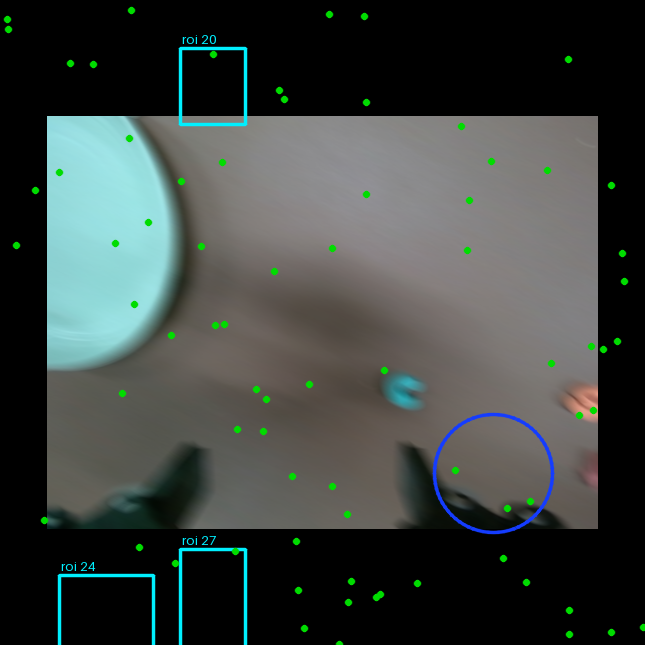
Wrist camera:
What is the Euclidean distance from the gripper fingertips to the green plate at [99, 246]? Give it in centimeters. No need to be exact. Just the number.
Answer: 20
